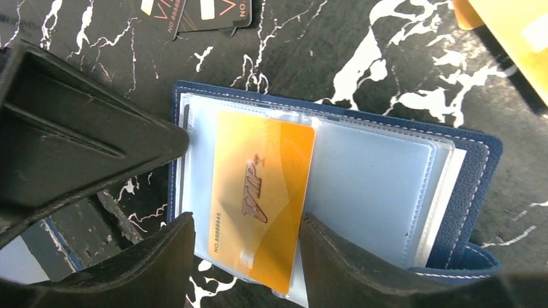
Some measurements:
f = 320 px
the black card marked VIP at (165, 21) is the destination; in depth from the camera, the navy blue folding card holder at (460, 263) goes farther
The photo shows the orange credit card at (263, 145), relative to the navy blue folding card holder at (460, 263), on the left.
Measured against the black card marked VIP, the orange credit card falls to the right in the image.
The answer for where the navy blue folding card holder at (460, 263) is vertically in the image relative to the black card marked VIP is down.
